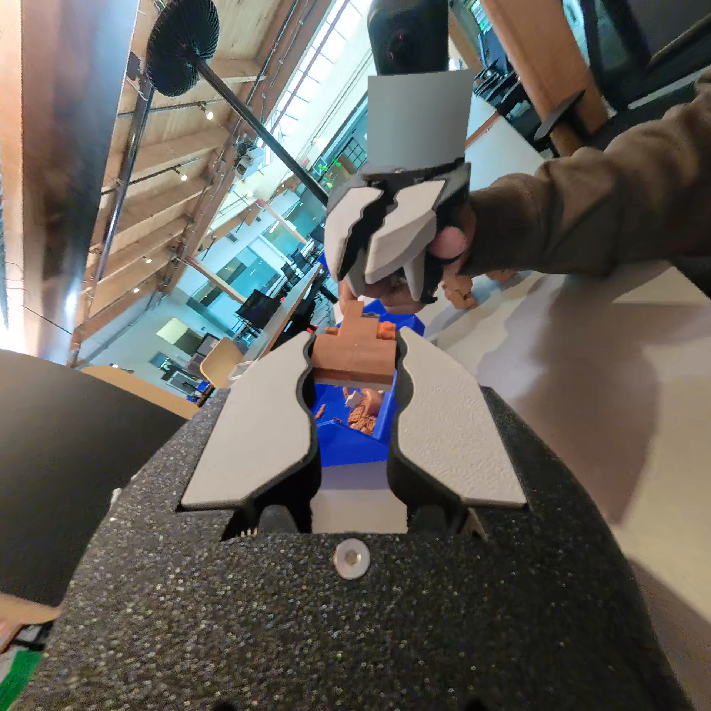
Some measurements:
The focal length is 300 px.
- From where this photo was taken, how far away is pixel x=32, y=636? Roughly is fine.
- 2607 millimetres
- What depth does the camera see the pale table at pixel x=577, y=365 at? Roughly is fine.
- 256 millimetres
- The pale table at pixel x=577, y=365 is how far from pixel x=437, y=3? Roughly is fine.
- 263 millimetres
- Tell me how far it is between the brown sleeve at pixel x=584, y=215 and pixel x=165, y=669. Roughly is fine.
- 347 millimetres
- Which is closer to the camera if you compare pixel x=540, y=66 and the brown sleeve at pixel x=584, y=215?
- the brown sleeve at pixel x=584, y=215
- I want to know how far pixel x=700, y=163 is from pixel x=81, y=165. Roughly is fine.
- 3247 millimetres
- Could you tell me how far apart pixel x=32, y=636 and pixel x=540, y=66 really are? Roughly is fine.
- 5276 millimetres
- camera distance: pixel x=437, y=3 less than pixel x=107, y=117?
- yes
